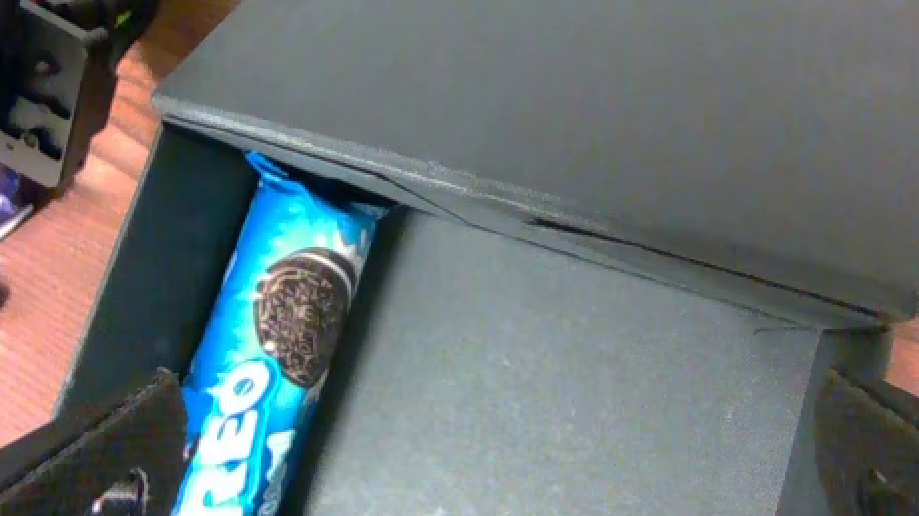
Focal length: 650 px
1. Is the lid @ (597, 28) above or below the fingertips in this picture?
The lid @ (597, 28) appears above the fingertips in the picture.
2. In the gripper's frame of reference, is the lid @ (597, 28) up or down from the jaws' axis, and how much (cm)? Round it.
The up/down offset of the lid @ (597, 28) from the tool axis, in the gripper's frame, is 3 centimeters up.
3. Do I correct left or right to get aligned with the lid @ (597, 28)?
My answer: right.
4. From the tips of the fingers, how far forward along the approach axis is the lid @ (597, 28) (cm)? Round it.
Roughly 12 centimeters.
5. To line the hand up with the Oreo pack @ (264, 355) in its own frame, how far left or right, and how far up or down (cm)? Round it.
It's 7 centimeters left and 6 centimeters down in the gripper's frame.
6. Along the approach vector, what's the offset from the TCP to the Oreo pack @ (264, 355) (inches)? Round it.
About 4 inches along the axis.
